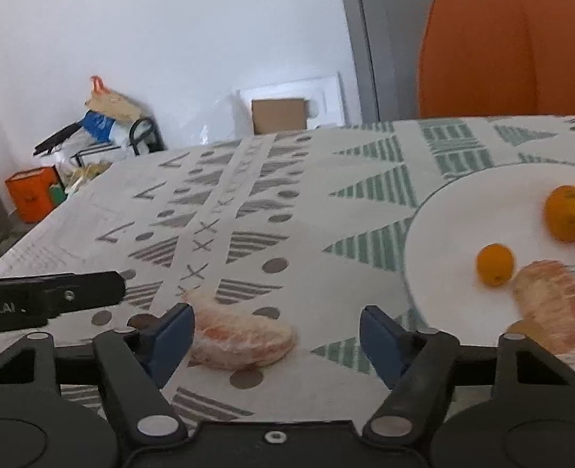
Q1. The spot at x=144, y=52 from the spot at x=111, y=348, distance? [inches] Tell me briefly.
A1. Roughly 75.4 inches.

Q2. From the camera's point of view, is the spot at x=111, y=348 or the spot at x=429, y=278 farther away? Tell me briefly.
A2. The spot at x=429, y=278 is deeper.

Q3. By what amount is the spot at x=410, y=81 deeper than the spot at x=465, y=377? [inches] Tell me briefly.
A3. Just about 55.7 inches.

Q4. Determine whether the spot at x=99, y=169 is located at a distance greater than 29 inches from the camera.
A4. Yes

Q5. I'm trying to figure out how much farther back the spot at x=144, y=52 is than the spot at x=151, y=216. Any idea? [inches] Tell me briefly.
A5. About 50.0 inches.

Q6. what is distance between the spot at x=99, y=169 and the spot at x=429, y=278
[inches] Tell me briefly.
A6. About 74.8 inches, straight-line.

Q7. How far do you reckon the spot at x=151, y=216 is from the spot at x=410, y=81? [inches] Tell me briefly.
A7. Around 55.9 inches, point to point.

